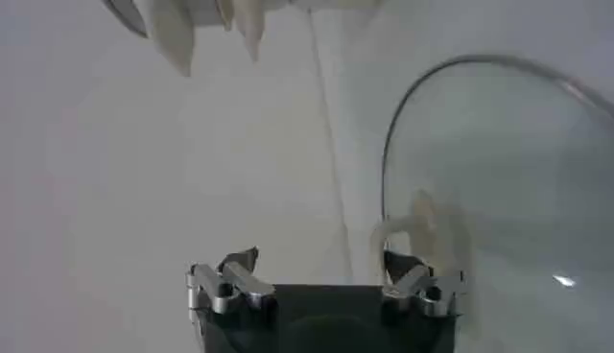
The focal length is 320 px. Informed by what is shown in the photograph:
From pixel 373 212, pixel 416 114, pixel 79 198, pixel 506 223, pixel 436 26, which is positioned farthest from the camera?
pixel 79 198

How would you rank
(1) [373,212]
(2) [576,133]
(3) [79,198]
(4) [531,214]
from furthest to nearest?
(3) [79,198] → (1) [373,212] → (4) [531,214] → (2) [576,133]

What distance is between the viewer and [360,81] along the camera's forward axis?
1.301 feet

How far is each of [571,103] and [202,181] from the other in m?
0.538

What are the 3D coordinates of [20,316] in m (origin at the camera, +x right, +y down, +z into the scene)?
(-0.508, 0.248, 0.564)

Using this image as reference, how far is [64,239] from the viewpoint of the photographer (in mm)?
563

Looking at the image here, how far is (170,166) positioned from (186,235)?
0.131 meters

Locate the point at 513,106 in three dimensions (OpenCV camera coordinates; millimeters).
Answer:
(117, -39, 176)

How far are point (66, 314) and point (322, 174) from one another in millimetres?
534

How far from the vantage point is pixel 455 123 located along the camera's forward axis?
229 millimetres

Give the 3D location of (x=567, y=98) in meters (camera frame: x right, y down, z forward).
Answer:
(0.123, -0.037, 0.147)

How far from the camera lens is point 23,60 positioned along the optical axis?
527mm

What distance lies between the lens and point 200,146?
578mm

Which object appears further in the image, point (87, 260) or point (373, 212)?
point (87, 260)

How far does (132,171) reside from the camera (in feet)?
1.862

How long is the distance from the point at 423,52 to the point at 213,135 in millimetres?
422

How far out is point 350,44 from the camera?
40.5 centimetres

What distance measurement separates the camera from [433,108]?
25.2 centimetres

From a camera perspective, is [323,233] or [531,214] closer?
[531,214]

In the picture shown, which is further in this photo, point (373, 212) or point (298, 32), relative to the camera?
point (298, 32)

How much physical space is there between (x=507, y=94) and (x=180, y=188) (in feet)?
1.745

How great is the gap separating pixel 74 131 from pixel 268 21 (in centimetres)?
39.5

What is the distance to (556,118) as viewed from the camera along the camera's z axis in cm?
15.4
